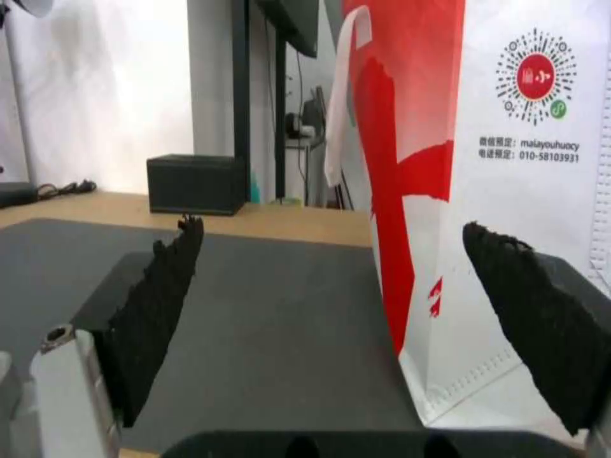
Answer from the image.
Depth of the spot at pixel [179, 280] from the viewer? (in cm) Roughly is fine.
11

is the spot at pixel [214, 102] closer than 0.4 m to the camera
Nope.

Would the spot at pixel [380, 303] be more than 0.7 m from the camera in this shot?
Nope.

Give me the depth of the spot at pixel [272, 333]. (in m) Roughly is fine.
0.36

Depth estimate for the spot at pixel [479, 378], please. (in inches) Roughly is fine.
9

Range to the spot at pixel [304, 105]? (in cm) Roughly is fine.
249

